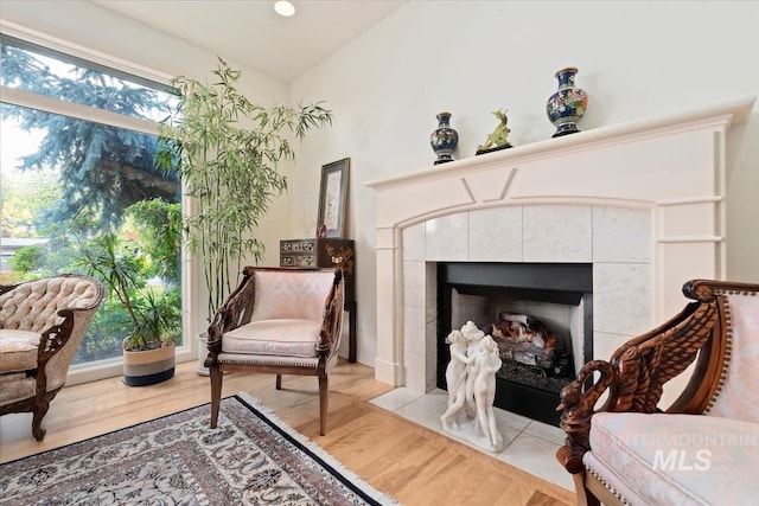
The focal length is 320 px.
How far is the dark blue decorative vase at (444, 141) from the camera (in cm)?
206.4
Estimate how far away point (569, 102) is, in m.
1.57
